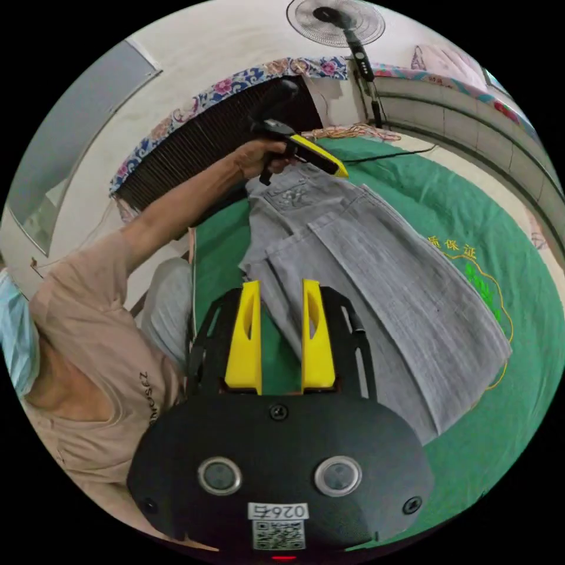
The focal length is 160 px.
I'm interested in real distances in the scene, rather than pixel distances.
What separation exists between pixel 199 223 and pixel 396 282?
0.72 meters

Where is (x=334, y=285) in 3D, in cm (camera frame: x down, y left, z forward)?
(-0.1, -8.0, 26.1)

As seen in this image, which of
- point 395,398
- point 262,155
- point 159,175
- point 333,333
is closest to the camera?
point 333,333

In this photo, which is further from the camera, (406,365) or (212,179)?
(212,179)

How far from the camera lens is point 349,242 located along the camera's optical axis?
291 millimetres

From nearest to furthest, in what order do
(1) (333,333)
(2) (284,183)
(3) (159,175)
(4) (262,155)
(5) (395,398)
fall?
(1) (333,333), (5) (395,398), (4) (262,155), (2) (284,183), (3) (159,175)

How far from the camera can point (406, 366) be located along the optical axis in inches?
6.57

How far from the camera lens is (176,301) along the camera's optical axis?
386mm

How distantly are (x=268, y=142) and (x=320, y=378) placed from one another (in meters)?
0.35

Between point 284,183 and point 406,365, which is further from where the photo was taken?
point 284,183

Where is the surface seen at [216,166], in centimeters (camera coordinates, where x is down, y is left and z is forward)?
(-23.4, 13.5, 26.0)

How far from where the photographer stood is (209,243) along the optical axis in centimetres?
50.9

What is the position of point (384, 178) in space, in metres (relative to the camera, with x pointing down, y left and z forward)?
(-0.302, -0.279, 0.359)

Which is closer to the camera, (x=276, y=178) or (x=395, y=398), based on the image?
(x=395, y=398)

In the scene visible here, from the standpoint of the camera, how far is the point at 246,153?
24.7 centimetres

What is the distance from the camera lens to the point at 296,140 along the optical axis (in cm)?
22.6

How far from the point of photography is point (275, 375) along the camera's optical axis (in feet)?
0.76

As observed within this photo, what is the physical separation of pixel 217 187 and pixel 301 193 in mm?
231

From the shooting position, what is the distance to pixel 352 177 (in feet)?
1.34

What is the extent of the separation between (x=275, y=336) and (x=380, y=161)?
573 millimetres

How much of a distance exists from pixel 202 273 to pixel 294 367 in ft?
1.22

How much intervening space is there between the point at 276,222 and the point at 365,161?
1.212 ft

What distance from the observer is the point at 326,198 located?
0.37 meters
